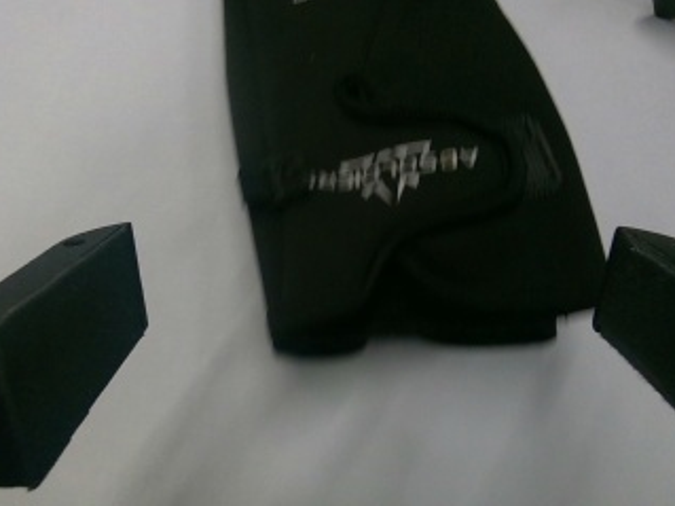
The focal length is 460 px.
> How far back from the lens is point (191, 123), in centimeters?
16.8
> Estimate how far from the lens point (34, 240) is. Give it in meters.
0.145
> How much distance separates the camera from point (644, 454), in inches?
5.2
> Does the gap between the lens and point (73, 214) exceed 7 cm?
Yes.
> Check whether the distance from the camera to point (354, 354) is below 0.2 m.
Yes.
